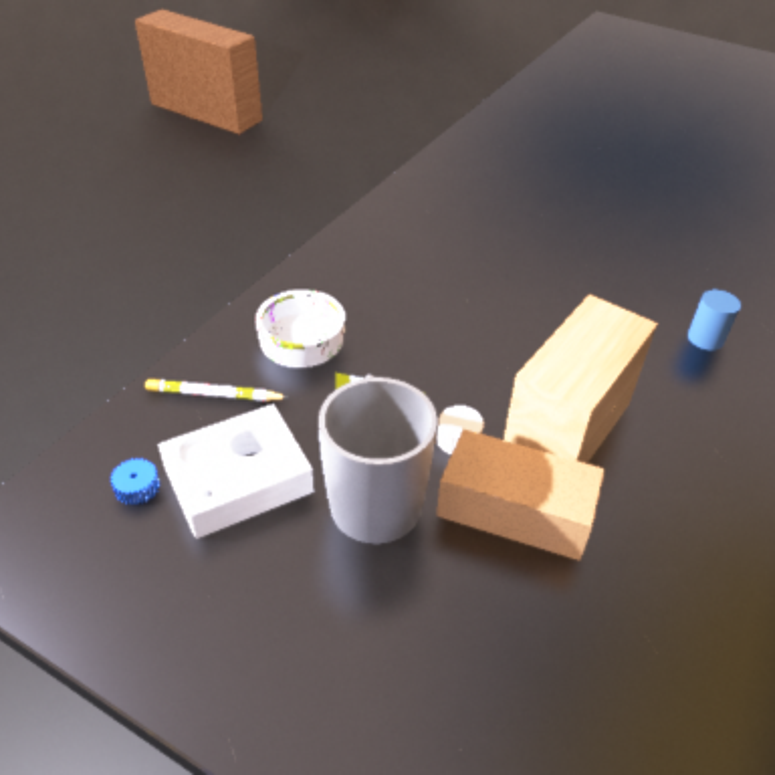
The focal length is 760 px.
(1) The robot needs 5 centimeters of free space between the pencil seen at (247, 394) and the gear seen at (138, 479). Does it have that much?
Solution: yep
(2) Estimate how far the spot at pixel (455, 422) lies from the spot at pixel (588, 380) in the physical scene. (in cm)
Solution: 13
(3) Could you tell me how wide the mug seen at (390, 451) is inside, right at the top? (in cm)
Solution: 8
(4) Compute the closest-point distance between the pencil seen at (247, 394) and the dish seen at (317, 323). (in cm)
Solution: 4
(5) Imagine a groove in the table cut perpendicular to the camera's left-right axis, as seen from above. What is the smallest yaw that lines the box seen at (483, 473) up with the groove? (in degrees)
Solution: 71
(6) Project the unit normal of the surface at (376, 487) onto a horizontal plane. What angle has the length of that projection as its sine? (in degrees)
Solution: 88
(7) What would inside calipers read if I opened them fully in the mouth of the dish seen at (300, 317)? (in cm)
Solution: 8
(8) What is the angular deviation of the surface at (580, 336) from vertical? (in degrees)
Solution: 90
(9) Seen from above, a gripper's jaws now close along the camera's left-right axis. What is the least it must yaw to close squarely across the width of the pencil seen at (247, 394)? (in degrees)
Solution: 85
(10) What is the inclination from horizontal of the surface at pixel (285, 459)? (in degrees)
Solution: 0
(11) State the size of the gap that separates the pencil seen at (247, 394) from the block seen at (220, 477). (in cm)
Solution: 3
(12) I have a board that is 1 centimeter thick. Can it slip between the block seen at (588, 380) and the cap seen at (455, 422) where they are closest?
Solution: yep
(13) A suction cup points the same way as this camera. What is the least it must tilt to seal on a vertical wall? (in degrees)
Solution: 45
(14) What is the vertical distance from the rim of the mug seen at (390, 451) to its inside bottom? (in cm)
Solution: 10
